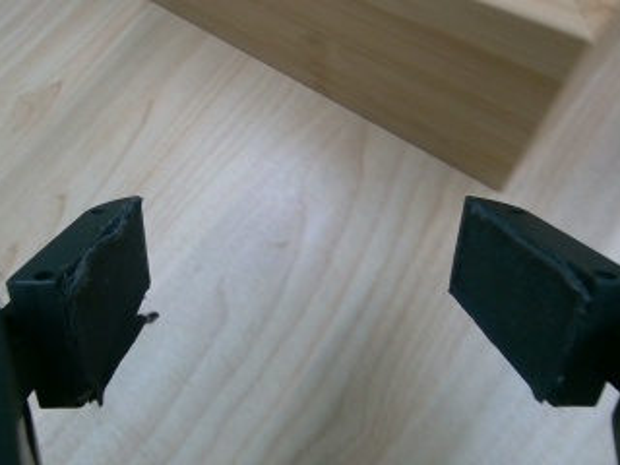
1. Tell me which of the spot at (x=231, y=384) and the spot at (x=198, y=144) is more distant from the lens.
The spot at (x=198, y=144)
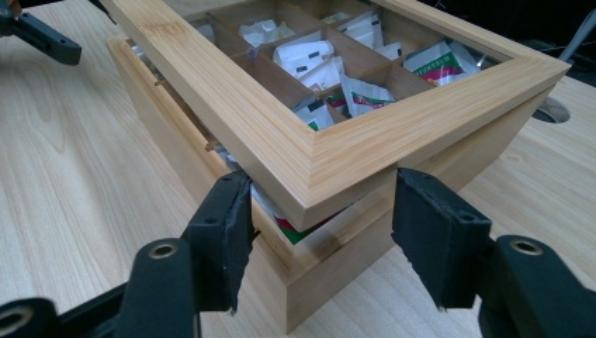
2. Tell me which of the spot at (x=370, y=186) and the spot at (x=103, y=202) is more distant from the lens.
The spot at (x=103, y=202)
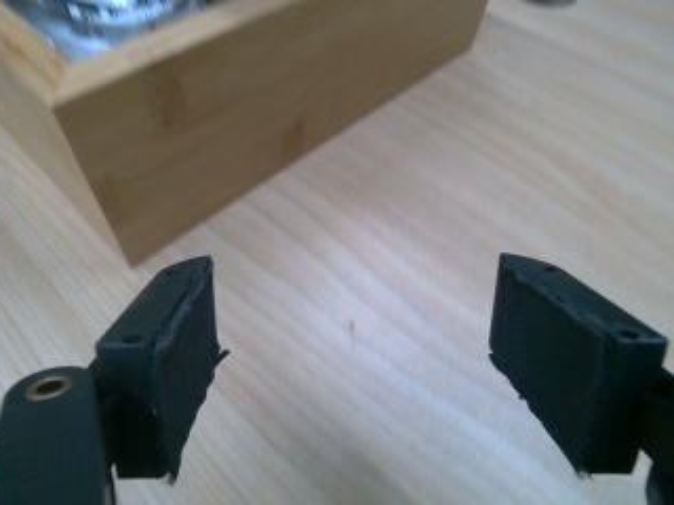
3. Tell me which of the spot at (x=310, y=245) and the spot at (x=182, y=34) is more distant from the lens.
The spot at (x=310, y=245)
